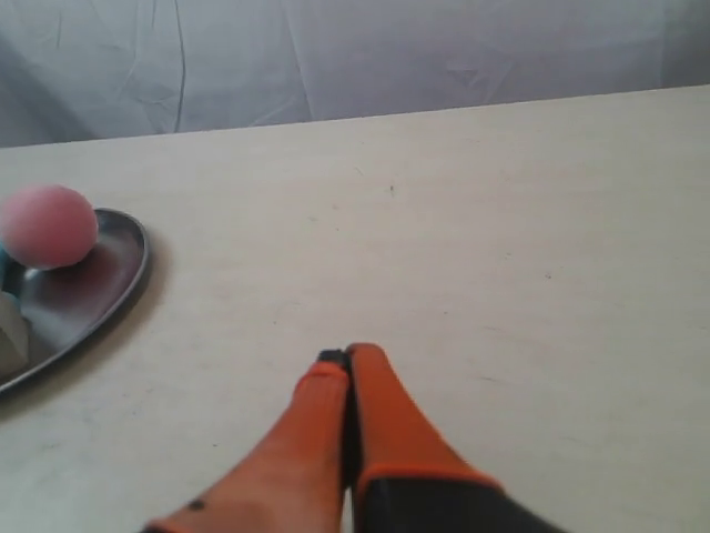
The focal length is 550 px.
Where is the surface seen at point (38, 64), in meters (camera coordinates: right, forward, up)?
(-0.469, 0.822, 0.267)

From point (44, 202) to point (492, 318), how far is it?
369 millimetres

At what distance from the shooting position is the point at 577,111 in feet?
1.906

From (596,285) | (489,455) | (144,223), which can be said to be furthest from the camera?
(144,223)

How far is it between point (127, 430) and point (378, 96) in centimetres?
55.4

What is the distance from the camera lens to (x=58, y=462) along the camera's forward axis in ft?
1.053

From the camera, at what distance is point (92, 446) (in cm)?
32.6

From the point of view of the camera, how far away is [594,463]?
0.893 ft

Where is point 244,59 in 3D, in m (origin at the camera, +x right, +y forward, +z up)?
(-0.149, 0.756, 0.255)

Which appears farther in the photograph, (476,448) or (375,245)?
(375,245)

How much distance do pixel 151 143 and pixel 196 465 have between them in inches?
19.31

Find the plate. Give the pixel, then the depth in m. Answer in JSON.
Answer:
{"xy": [102, 293], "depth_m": 0.446}

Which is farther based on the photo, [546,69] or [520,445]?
[546,69]

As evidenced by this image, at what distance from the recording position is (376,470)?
0.073 metres

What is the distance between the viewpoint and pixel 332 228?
0.477 meters

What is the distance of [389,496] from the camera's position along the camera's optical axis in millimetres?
66

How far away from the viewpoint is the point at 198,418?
332 mm

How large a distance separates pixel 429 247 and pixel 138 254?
9.72 inches
